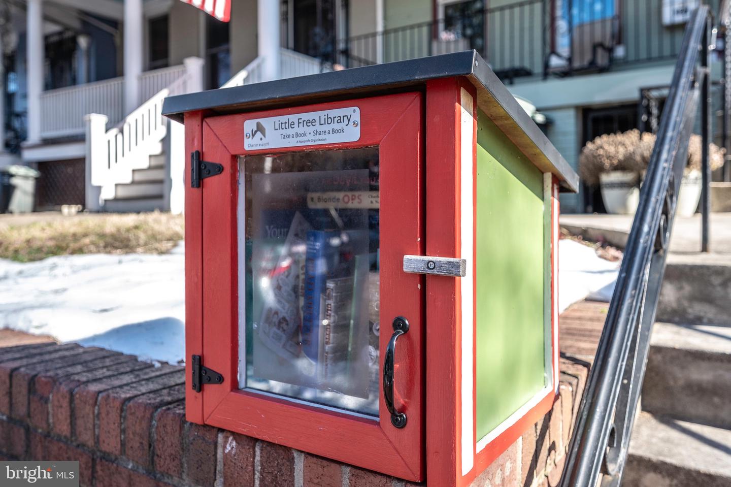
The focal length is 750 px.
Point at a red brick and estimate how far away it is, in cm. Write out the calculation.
Pixel: (97, 389)
Endpoints: (73, 423), (172, 365)
Size in pixels = √((172 − 73)² + (423 − 365)²) = 115 px
Physical size ≈ 20.6 cm
Distance = focal length × physical size / size in pixels = 750 × 20.6 / 115 = 134.3 cm
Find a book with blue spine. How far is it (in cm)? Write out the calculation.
Pixel: (317, 284)
Endpoints: (307, 357), (324, 232)
Size in pixels = √((324 − 307)² + (357 − 232)²) = 126 px
Physical size ≈ 19.0 cm
Distance = focal length × physical size / size in pixels = 750 × 19.0 / 126 = 113.1 cm
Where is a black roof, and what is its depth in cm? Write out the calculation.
Pixel: (381, 86)
Endpoints: (168, 97), (542, 132)
Size in pixels = √((542 − 168)² + (132 − 97)²) = 376 px
Physical size ≈ 50.2 cm
Distance = focal length × physical size / size in pixels = 750 × 50.2 / 376 = 100.1 cm
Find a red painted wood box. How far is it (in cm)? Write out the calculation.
Pixel: (371, 264)
Endpoints: (319, 74), (433, 484)
Size in pixels = √((433 − 319)² + (484 − 74)²) = 426 px
Physical size ≈ 60.4 cm
Distance = focal length × physical size / size in pixels = 750 × 60.4 / 426 = 106.3 cm
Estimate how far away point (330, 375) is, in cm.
110.5
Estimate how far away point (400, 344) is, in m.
0.962
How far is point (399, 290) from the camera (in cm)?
96.3
